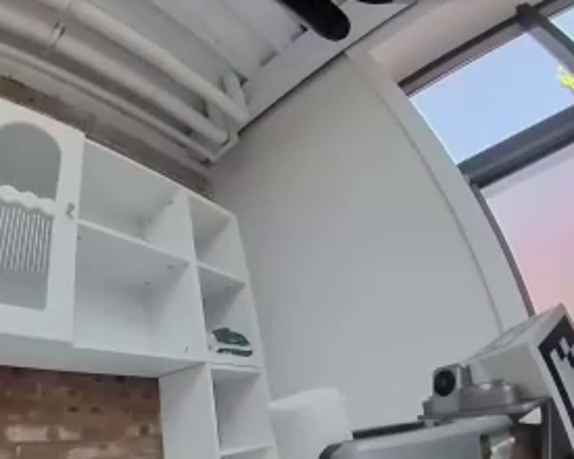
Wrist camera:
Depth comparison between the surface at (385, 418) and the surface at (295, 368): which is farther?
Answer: Checking the surface at (385, 418) against the surface at (295, 368), the farther from the camera turns out to be the surface at (295, 368).
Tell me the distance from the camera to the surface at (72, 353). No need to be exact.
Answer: The distance from the camera to the surface at (72, 353) is 0.6 meters.
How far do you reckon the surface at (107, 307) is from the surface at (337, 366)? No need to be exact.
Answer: A string stretched from the surface at (107, 307) to the surface at (337, 366) would measure 0.9 meters.
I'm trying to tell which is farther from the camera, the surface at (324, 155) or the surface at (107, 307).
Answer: Checking the surface at (324, 155) against the surface at (107, 307), the farther from the camera turns out to be the surface at (324, 155).
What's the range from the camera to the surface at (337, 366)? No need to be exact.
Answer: The picture puts the surface at (337, 366) at a depth of 1.3 meters.
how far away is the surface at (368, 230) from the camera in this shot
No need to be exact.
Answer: The surface at (368, 230) appears at a camera distance of 1.5 meters.
